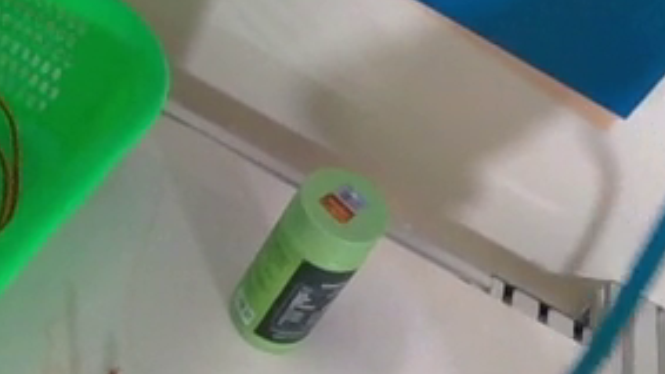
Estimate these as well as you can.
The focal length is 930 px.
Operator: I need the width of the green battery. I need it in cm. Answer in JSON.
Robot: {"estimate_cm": 4.6}
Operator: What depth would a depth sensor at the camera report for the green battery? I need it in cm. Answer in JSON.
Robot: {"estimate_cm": 46.0}
